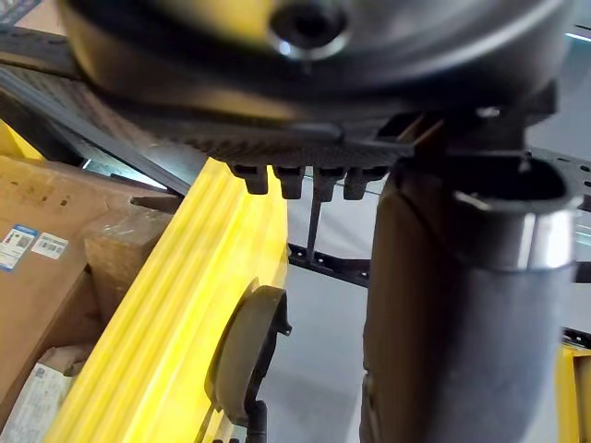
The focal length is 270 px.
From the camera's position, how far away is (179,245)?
0.220m

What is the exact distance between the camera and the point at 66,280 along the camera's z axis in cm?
38.7

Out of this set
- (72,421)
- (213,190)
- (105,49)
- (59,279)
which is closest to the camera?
(105,49)

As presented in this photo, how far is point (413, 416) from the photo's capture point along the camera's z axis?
5.8 cm

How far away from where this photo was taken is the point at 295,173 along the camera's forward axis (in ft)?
0.372

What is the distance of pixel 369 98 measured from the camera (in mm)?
45

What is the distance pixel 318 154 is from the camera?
6.7 centimetres

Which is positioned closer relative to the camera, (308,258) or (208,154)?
(208,154)

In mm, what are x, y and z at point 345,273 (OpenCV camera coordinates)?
(101, 101, 740)

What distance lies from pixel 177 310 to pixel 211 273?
0.112 ft

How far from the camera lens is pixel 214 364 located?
0.967ft

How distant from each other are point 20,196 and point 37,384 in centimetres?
31.8

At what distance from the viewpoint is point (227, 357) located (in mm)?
295

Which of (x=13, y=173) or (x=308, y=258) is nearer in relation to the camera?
(x=13, y=173)

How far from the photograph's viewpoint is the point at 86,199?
0.444m

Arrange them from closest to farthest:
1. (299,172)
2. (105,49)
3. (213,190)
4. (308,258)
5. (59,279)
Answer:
1. (105,49)
2. (299,172)
3. (213,190)
4. (59,279)
5. (308,258)

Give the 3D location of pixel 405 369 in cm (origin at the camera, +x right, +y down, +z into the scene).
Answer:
(2.0, 2.8, 5.8)

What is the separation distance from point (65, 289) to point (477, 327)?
0.498 meters

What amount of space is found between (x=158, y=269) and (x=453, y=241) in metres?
0.220

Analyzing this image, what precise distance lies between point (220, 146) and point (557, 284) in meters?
0.067

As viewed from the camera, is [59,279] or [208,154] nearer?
[208,154]

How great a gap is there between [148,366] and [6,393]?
11.97 inches

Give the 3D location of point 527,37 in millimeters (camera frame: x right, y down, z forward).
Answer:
(31, -28, 39)
